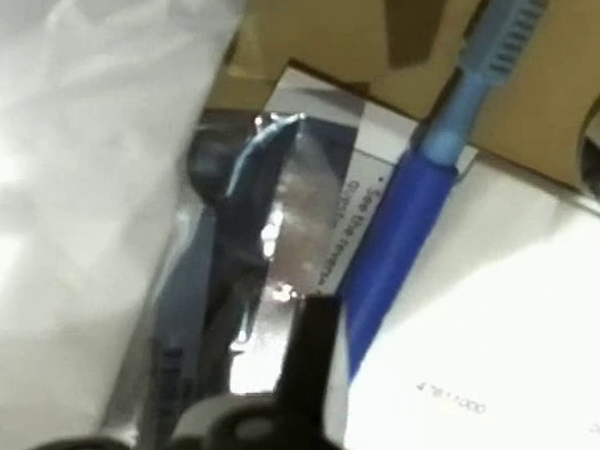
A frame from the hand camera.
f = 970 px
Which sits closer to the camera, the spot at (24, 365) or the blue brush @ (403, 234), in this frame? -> spot at (24, 365)
